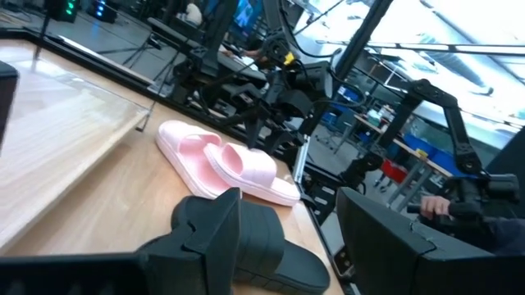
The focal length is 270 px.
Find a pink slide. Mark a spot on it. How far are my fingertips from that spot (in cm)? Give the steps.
Where the fingertips would meet: at (289, 196), depth ≈ 11.0 cm
Pink slide: at (244, 166), depth ≈ 44.6 cm
Forward = object depth − fingertip depth = 44.6 − 11.0 = 33.6 cm
Right of the fingertips ≈ -4.4 cm
Down from the fingertips ≈ 0.9 cm
Total distance = √(forward² + right² + down²) = √(33.6² + (-4.4)² + 0.9²) = 33.9 cm
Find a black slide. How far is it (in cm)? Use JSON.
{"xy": [280, 267], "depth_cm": 32.3}
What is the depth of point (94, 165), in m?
0.301
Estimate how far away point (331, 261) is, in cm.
44.9
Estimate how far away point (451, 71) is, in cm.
416.7
